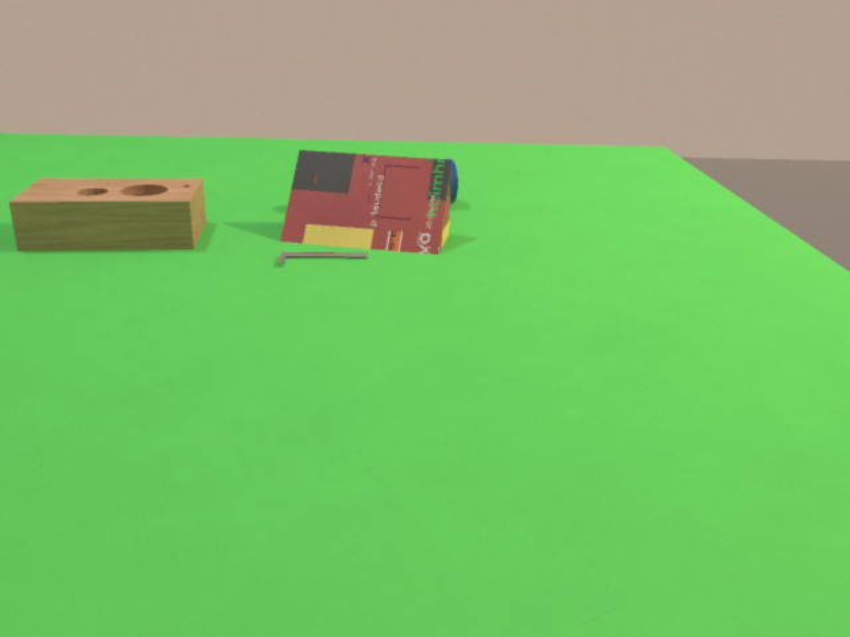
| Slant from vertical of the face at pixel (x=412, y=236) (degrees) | 42 |
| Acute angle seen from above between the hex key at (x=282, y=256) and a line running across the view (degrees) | 3 |
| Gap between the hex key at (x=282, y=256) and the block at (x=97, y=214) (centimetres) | 7.4 |
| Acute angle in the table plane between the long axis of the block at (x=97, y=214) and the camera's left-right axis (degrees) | 6 |
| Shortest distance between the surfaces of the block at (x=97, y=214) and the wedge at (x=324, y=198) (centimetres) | 6.9 |
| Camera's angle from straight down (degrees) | 67 |
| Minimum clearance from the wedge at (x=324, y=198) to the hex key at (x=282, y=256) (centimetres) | 2.1 |
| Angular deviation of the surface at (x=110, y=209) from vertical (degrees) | 1 |
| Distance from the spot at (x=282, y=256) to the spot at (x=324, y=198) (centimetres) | 8.3 |
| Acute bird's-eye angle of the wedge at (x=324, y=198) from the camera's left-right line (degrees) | 10 |
